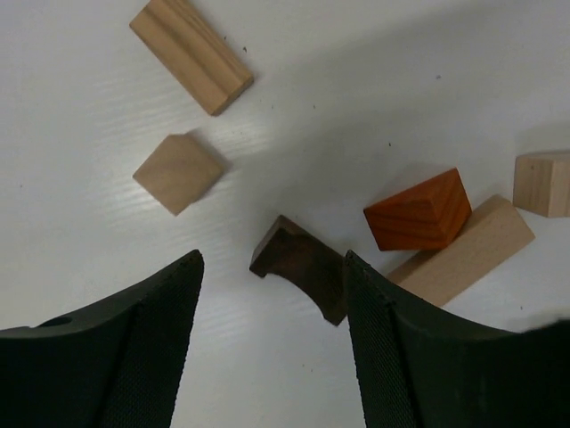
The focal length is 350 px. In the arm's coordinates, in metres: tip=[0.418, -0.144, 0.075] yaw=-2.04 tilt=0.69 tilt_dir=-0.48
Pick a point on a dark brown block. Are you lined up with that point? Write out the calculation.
Dark brown block: pixel (289, 253)
Where the gripper would land if lowered vertically: (273, 235)
Offset right in the image ≈ 0.009 m
Offset up in the image ≈ -0.011 m
Image right, in the arm's axes = (cos(yaw), sin(yaw)) = (cos(-2.04), sin(-2.04)) = (-0.452, -0.892)
Image up, in the arm's axes = (-sin(yaw), cos(yaw)) = (0.892, -0.452)
Move = offset right * image right + offset up * image up = 0.009 * (-0.452, -0.892) + (-0.011) * (0.892, -0.452) = (-0.014, -0.003) m
New position = tip + move = (0.418, -0.144) + (-0.014, -0.003) = (0.404, -0.147) m
Length of the move = sqrt((-0.014)^2 + (-0.003)^2) = 0.014 m
Lined up (within 0.02 m)? 0.014 < 0.02, so yes
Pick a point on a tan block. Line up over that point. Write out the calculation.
Tan block: pixel (179, 173)
Where the gripper would land if lowered vertically: (273, 235)
Offset right in the image ≈ -0.046 m
Offset up in the image ≈ 0.033 m
Image right, in the arm's axes = (cos(yaw), sin(yaw)) = (cos(-2.04), sin(-2.04)) = (-0.452, -0.892)
Image up, in the arm's axes = (-sin(yaw), cos(yaw)) = (0.892, -0.452)
Move = offset right * image right + offset up * image up = -0.046 * (-0.452, -0.892) + 0.033 * (0.892, -0.452) = (0.050, 0.026) m
New position = tip + move = (0.418, -0.144) + (0.050, 0.026) = (0.468, -0.118) m
Length of the move = sqrt(0.050^2 + 0.026^2) = 0.056 m
Lined up already (within 0.02 m)? 0.056 >= 0.02, so no
